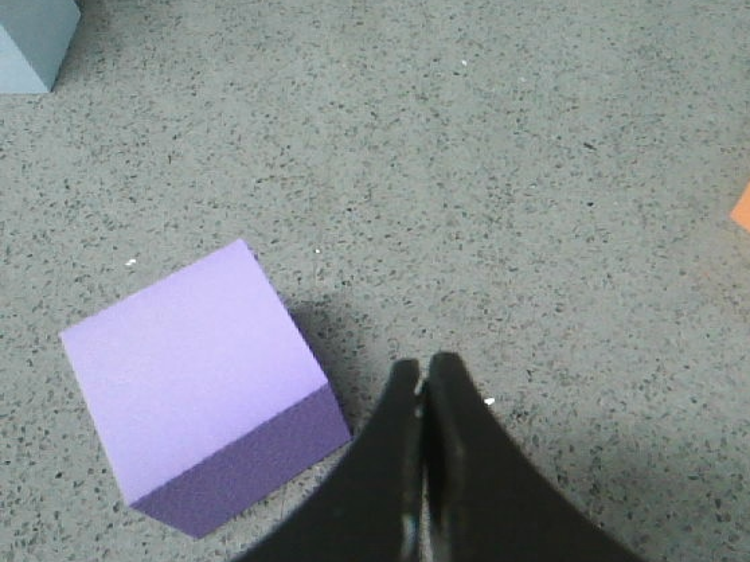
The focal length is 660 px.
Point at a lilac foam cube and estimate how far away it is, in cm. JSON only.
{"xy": [210, 397], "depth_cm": 19.2}
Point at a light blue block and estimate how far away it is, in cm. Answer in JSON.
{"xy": [40, 14], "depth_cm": 33.2}
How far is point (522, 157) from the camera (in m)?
0.311
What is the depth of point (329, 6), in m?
0.371
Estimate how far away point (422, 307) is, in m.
0.271
